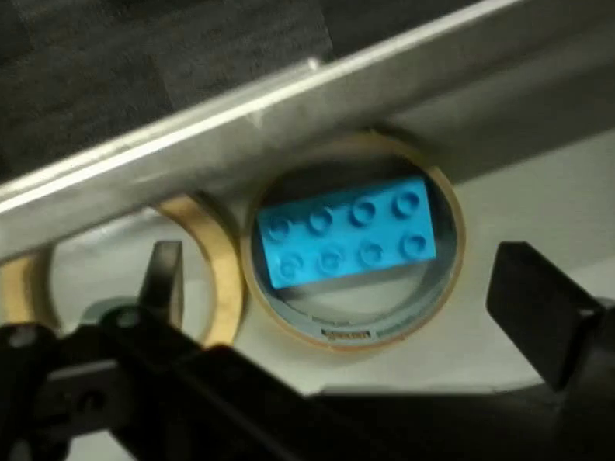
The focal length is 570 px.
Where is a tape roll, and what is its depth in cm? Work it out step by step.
Pixel: (390, 327)
Opposite edges: (263, 301), (452, 191)
Apparent size = √((452 − 263)² + (301 − 191)²) = 219 px
Actual size ≈ 8.5 cm
Distance from the camera = focal length × actual size ÷ apparent size = 570 × 8.5 ÷ 219 = 22.1 cm
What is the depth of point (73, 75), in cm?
105.8
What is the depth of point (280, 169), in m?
0.23
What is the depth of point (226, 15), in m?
1.01
